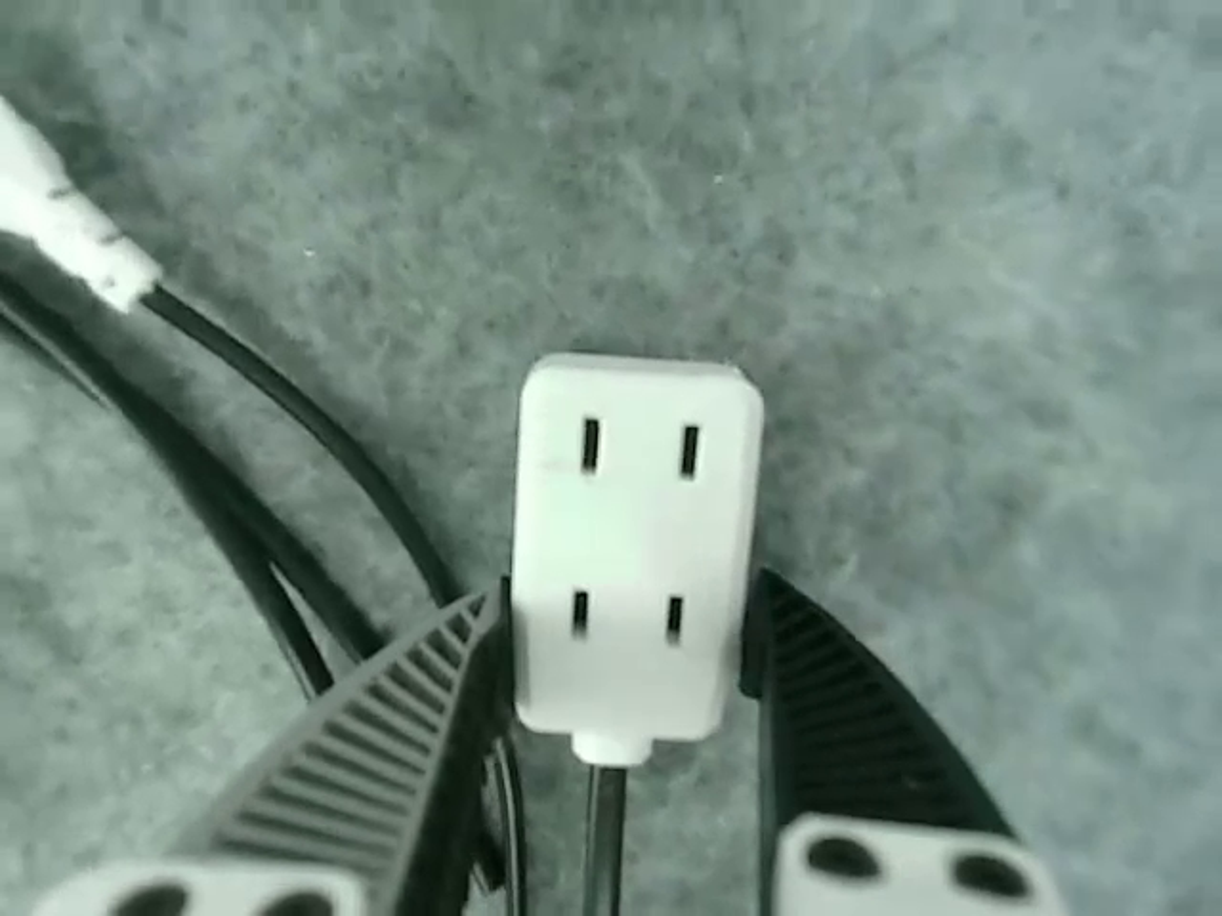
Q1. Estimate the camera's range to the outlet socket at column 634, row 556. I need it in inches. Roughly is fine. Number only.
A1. 4

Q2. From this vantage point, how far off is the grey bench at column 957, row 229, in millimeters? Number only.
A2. 115

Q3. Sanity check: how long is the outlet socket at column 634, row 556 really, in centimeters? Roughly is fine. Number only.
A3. 5

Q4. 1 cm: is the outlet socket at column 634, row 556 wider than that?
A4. Yes

